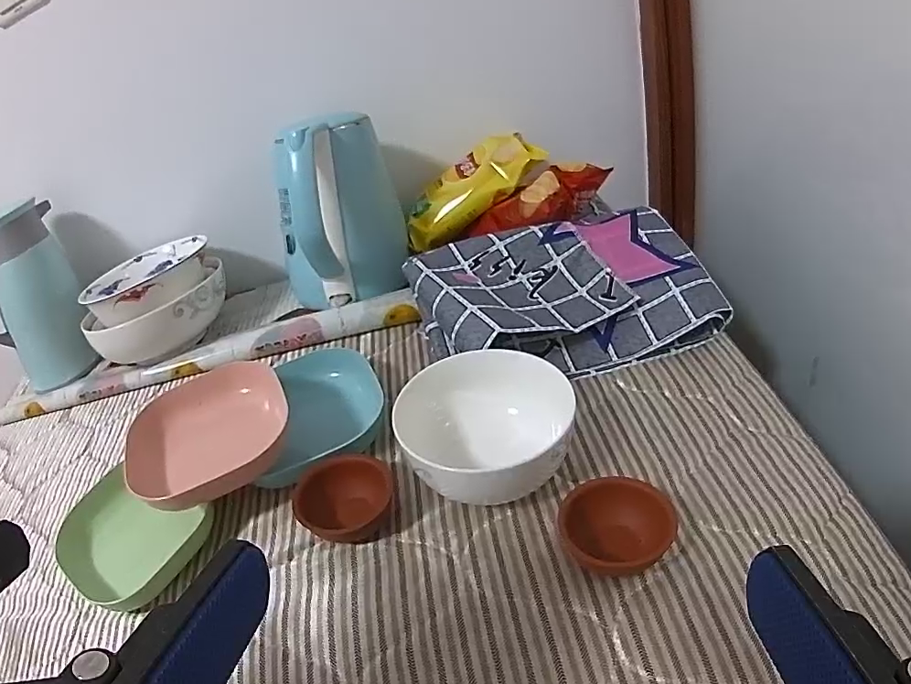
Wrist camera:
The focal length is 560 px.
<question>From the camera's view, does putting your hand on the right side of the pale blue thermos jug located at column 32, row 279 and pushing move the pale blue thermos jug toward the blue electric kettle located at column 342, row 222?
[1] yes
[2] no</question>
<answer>[2]</answer>
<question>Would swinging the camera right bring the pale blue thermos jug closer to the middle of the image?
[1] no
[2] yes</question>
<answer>[1]</answer>
